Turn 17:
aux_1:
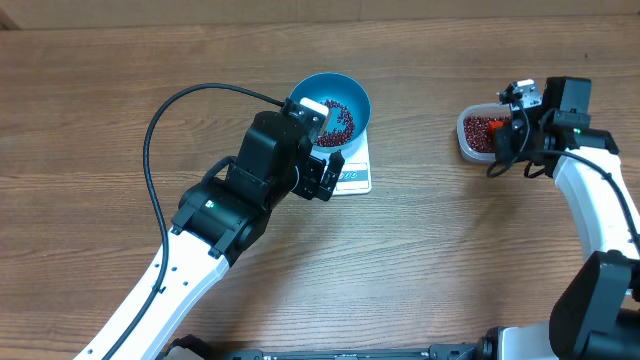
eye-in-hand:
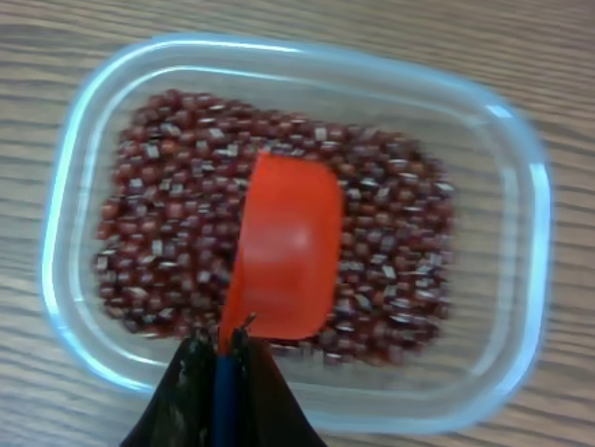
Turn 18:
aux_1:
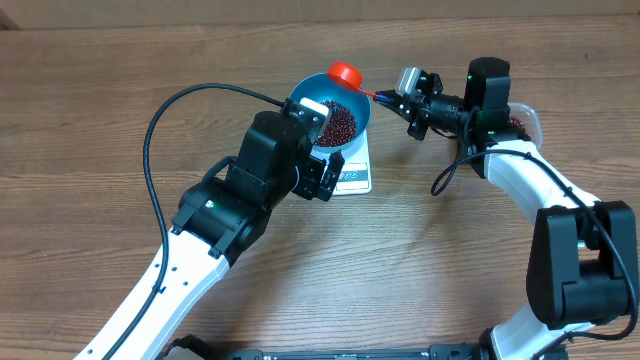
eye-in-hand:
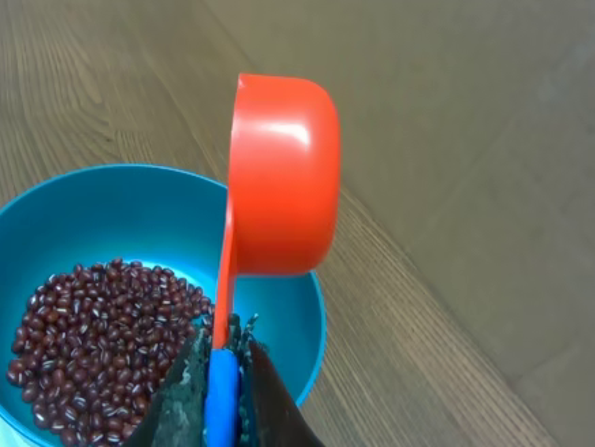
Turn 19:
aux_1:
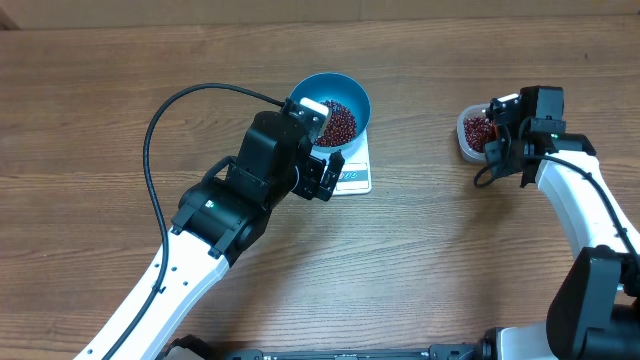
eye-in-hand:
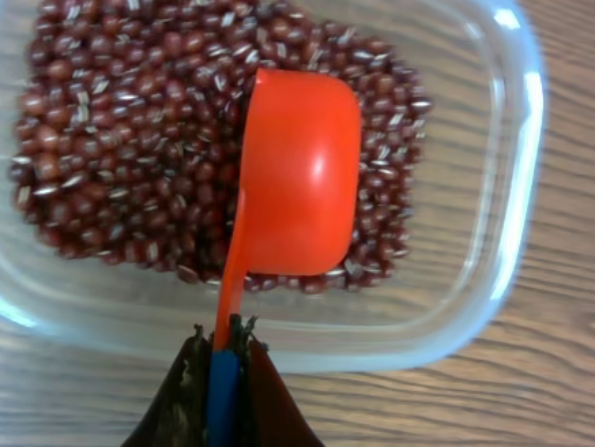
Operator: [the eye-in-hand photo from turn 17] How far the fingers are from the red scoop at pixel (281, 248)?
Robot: 1.7 inches
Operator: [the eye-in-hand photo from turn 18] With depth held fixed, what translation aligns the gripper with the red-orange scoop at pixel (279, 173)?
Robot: 0.4 inches to the right, 1.2 inches up
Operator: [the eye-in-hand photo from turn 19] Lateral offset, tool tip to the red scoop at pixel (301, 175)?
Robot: 0.6 inches to the right
